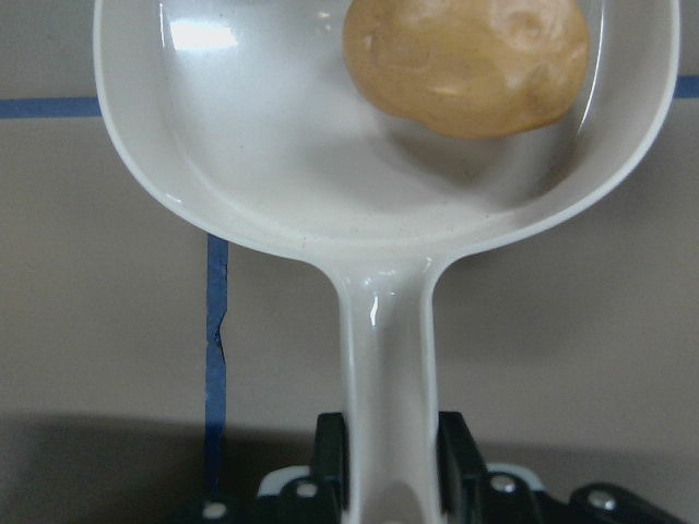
<question>Could you check if pixel column 97, row 131 is closer to the camera than 10cm? (yes/no)</question>
<answer>No</answer>
<question>At what distance from the camera does pixel column 660, row 37 appear, in cm? A rough figure will do. Reply in plain English.</question>
<answer>Estimated at 19cm.</answer>
<question>So how far away from us is pixel column 457, row 97 in this picture, in cm? A rough figure will do. Reply in plain English.</question>
<answer>Its depth is about 18cm.</answer>
<question>I'm trying to tell which is farther from the camera, pixel column 422, row 419 or pixel column 651, row 452. Reply in plain English.</question>
<answer>Pixel column 651, row 452, by depth.</answer>
<question>Measure pixel column 457, row 97 to pixel column 150, row 216, straight line. (in cm) A rough figure will do. Reply in plain English.</question>
<answer>The distance is about 16cm.</answer>
<question>Pixel column 422, row 419 and pixel column 651, row 452: distance, in cm? A rough figure will do. Reply in plain English.</question>
<answer>Around 14cm.</answer>
